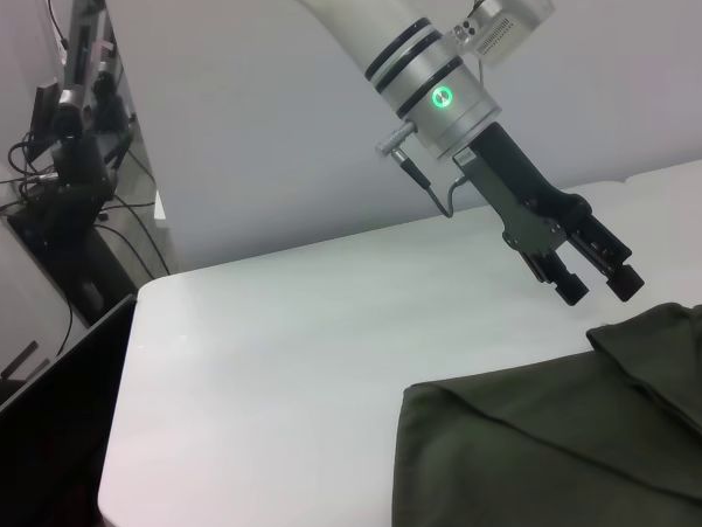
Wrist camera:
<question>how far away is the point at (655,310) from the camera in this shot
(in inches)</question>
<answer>approx. 22.4 inches</answer>
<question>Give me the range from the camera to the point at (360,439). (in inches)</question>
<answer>approx. 19.7 inches</answer>
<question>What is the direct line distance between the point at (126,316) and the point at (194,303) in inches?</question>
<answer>approx. 3.1 inches</answer>
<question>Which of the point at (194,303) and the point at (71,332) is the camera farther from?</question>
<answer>the point at (71,332)</answer>
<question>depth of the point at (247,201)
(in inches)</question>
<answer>approx. 33.7 inches</answer>
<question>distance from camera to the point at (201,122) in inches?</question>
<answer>approx. 31.8 inches</answer>
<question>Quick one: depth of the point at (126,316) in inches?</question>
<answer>approx. 30.7 inches</answer>
